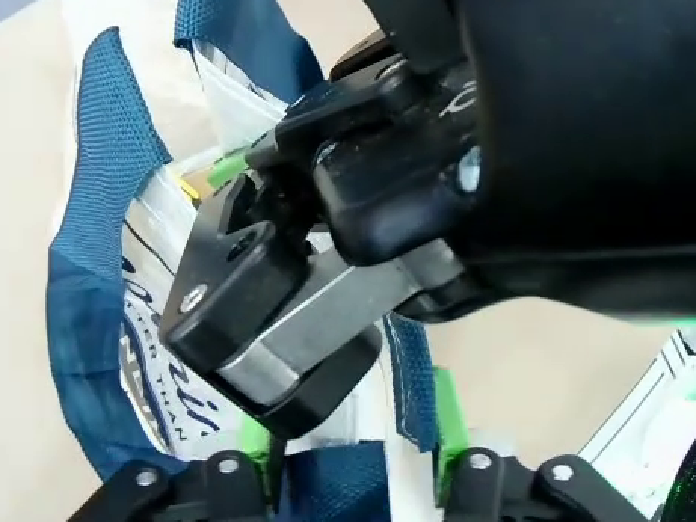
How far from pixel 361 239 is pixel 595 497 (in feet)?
0.217

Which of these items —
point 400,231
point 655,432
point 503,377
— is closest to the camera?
point 400,231

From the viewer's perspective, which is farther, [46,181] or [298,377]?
[46,181]

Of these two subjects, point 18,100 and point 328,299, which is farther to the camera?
point 18,100

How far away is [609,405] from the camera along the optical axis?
49.8 cm

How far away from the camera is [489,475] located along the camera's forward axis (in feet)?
0.319

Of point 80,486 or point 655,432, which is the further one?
point 655,432

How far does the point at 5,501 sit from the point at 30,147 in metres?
0.274

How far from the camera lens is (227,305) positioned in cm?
8.3

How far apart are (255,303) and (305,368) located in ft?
0.045

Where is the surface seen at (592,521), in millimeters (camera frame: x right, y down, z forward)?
(43, 47, 83)

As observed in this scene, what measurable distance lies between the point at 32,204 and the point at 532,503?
40.2cm

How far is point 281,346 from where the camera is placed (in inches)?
3.35

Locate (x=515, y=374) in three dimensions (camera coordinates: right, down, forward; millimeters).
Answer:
(150, 103, 468)

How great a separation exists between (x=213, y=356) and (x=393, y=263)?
3.2 centimetres

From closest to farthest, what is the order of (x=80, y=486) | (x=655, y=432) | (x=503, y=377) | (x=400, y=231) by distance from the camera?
(x=400, y=231) → (x=80, y=486) → (x=503, y=377) → (x=655, y=432)

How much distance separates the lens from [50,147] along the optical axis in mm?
377

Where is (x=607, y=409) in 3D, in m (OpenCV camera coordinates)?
(0.262, 0.153, 0.498)

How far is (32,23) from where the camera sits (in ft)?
1.245

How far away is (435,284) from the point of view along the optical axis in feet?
0.264

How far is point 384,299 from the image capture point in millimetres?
84

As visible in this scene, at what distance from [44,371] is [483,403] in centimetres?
36.0

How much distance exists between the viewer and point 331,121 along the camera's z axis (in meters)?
0.095
